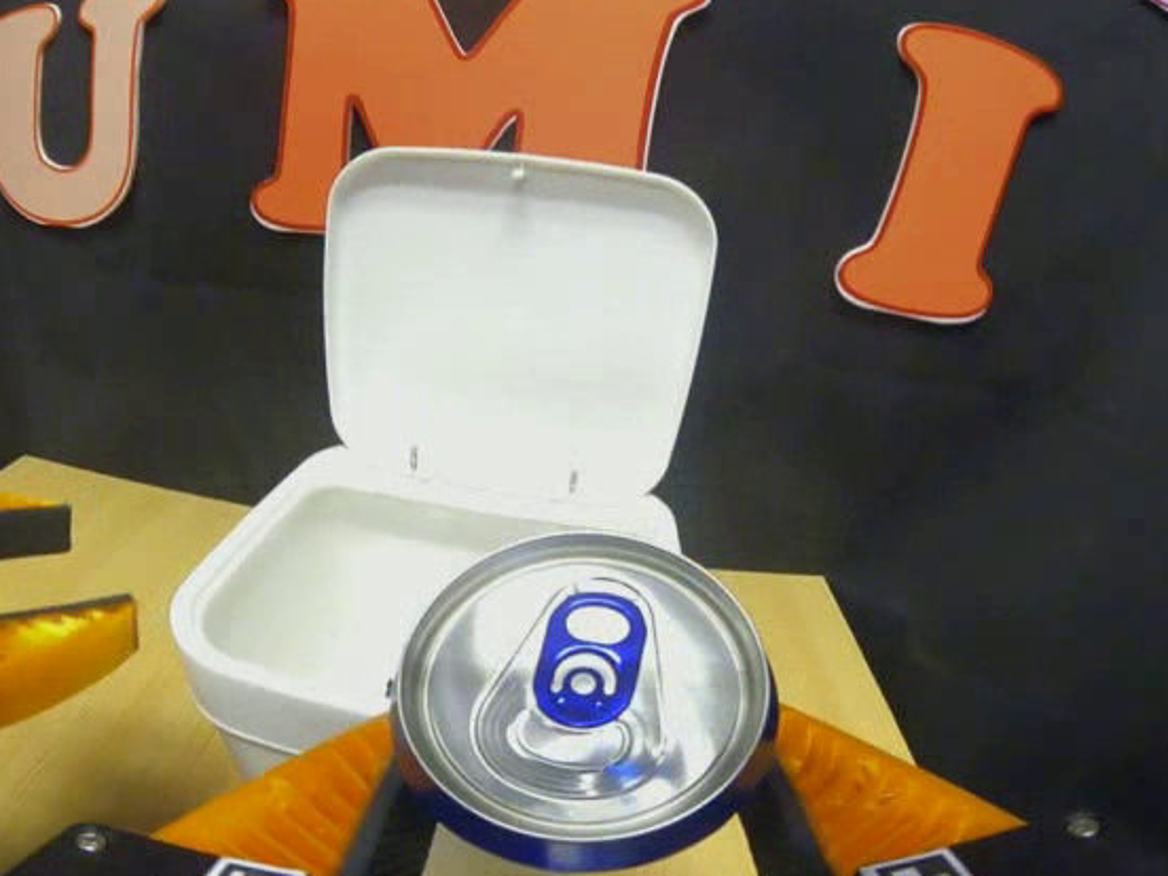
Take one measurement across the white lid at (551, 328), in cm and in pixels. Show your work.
Real span ~ 19.0 cm
Endpoints: (325, 296), (698, 350)
Span in pixels = sqrt((698 - 325)**2 + (350 - 296)**2) = 377 px
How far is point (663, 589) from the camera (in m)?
0.122
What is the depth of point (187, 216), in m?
0.427
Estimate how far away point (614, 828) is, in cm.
9.3
